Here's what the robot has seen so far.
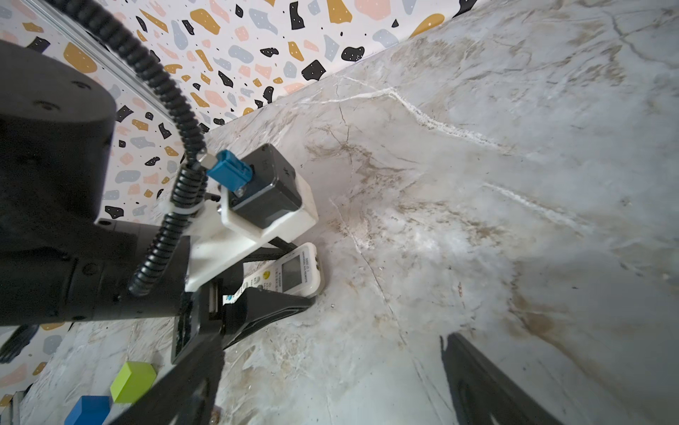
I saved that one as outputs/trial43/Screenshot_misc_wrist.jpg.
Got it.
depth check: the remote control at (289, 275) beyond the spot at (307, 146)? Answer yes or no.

No

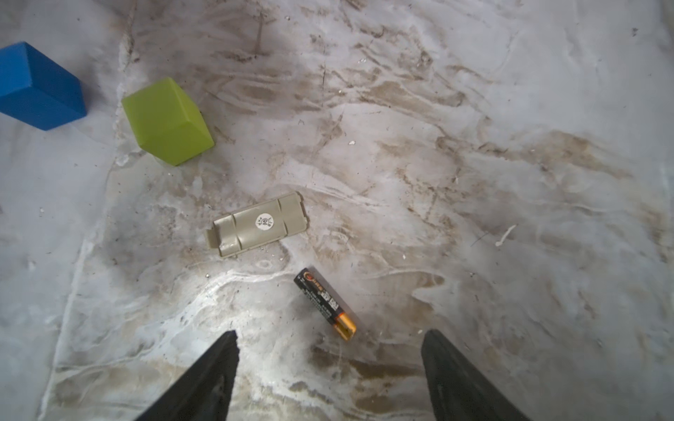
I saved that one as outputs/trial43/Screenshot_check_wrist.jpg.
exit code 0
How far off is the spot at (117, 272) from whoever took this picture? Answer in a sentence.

I'd say 14 centimetres.

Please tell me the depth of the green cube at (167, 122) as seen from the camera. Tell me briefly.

13 centimetres.

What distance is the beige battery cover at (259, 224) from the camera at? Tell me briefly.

Approximately 15 centimetres.

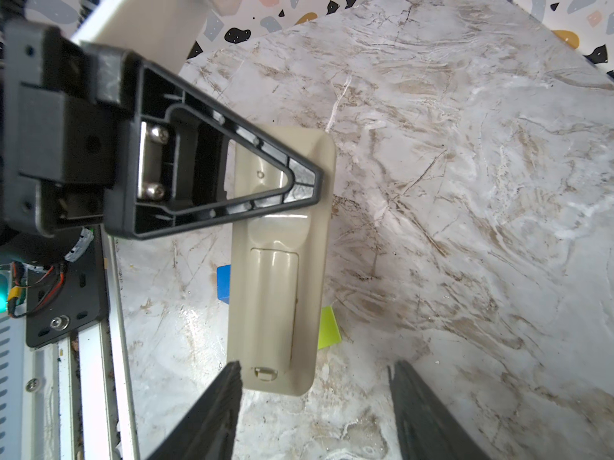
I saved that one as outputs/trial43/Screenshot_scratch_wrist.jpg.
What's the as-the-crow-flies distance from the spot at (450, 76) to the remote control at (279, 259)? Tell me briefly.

~41 centimetres

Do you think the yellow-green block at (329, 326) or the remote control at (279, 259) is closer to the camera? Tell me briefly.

Going with the remote control.

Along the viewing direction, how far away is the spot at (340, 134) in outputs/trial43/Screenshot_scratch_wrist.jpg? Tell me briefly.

Maybe 35 centimetres.

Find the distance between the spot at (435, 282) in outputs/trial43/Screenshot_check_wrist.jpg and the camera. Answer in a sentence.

It's 14 centimetres away.

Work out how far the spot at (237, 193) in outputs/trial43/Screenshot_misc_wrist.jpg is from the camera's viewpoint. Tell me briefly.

13 centimetres or so.

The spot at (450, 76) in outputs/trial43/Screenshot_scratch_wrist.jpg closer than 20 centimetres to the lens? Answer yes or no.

No

